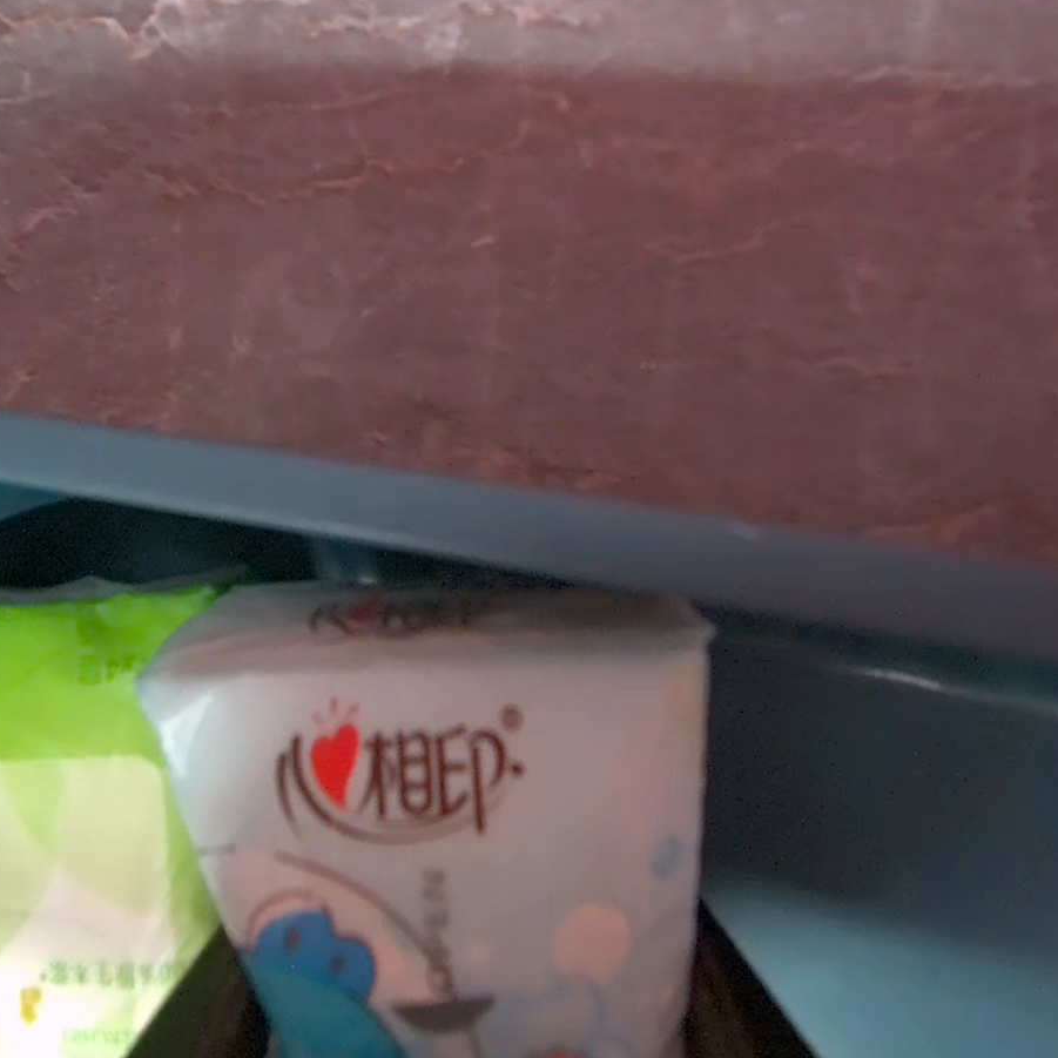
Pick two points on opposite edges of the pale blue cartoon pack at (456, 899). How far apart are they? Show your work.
Real span ~ 4.4 cm
Endpoints: (211, 892), (697, 907)
Span in the image = sqrt((697 - 211)**2 + (907 - 892)**2) = 486 px
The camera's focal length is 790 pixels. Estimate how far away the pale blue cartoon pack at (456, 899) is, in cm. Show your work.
Depth = focal length * real span / span in the image = 790 * 4.4 / 486 = 7.2 cm
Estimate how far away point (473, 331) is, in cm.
12.5
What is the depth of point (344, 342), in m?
0.130
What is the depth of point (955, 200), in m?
0.111
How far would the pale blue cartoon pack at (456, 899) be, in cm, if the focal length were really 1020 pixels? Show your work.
Depth = focal length * real span / span in the image = 1020 * 4.4 / 486 = 9.2 cm
